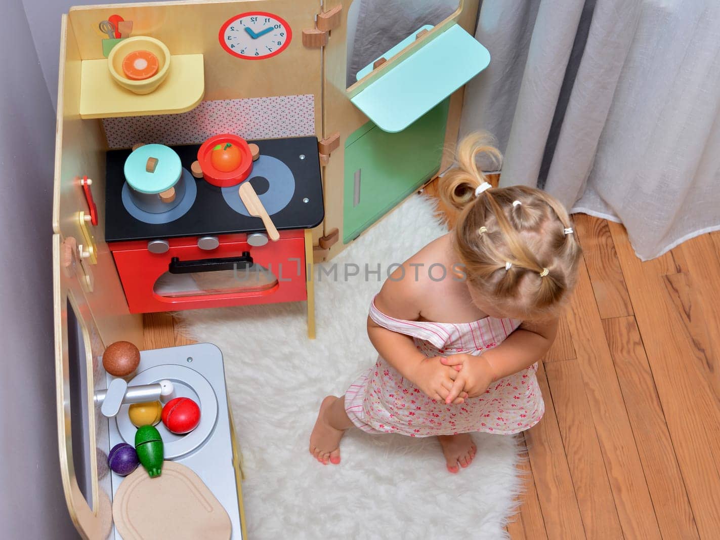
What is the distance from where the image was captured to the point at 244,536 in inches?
44.2

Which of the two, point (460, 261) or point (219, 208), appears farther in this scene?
point (219, 208)

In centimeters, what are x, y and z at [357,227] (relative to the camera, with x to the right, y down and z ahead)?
(0, -10, 176)

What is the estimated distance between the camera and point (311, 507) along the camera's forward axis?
146 centimetres

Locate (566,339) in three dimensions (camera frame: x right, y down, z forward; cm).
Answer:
(45, 15, 167)

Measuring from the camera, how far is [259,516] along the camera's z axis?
144cm

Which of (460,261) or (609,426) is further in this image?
(609,426)

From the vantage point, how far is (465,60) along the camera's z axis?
4.93 feet

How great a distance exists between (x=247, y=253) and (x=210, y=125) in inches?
9.8

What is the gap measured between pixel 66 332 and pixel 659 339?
1286 millimetres

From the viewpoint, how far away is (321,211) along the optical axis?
4.51 ft

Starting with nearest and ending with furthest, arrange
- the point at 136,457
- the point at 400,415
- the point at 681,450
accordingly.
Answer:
the point at 136,457
the point at 400,415
the point at 681,450

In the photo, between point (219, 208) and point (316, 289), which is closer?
point (219, 208)

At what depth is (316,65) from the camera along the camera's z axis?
133cm

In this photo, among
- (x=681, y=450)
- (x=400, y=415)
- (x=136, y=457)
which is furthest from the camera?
(x=681, y=450)

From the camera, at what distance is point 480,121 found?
1699mm

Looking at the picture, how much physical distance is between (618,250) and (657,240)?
9cm

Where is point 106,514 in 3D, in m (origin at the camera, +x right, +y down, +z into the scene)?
(-0.32, 0.30, 0.95)

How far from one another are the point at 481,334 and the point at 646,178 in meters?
0.76

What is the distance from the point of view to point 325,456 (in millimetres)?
1498

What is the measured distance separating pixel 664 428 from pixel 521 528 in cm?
37

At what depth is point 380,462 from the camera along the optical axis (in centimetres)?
151

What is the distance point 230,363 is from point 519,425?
606 mm
